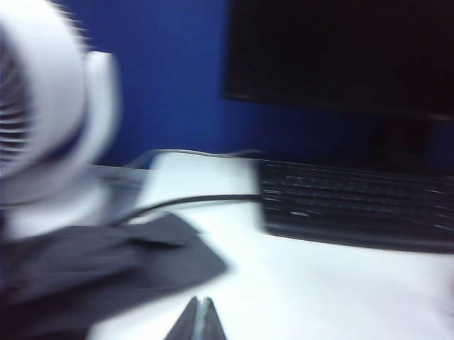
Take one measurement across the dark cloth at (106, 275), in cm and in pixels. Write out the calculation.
Physical size ≈ 8.1 cm
Endpoints: (93, 227), (116, 313)
Size in pixels = √((116 − 93)² + (313 − 227)²) = 89 px
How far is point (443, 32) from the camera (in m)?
0.397
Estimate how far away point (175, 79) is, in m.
0.536
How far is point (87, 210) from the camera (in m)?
0.396
